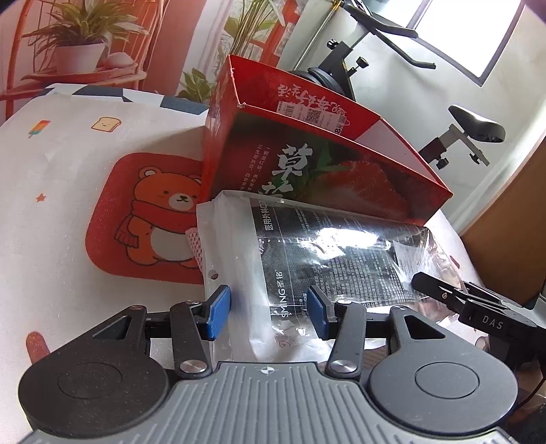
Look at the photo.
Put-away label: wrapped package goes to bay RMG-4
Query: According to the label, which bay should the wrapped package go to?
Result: Bay RMG-4
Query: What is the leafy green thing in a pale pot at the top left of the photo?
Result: A potted plant
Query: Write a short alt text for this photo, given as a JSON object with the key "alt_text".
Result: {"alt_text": "A black gripper with blue fingertips at a clear plastic-wrapped package beside an open red box on a cartoon mat"}
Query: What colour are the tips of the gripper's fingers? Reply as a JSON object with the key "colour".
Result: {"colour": "blue"}
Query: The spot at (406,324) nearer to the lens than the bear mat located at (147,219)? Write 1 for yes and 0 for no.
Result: 1
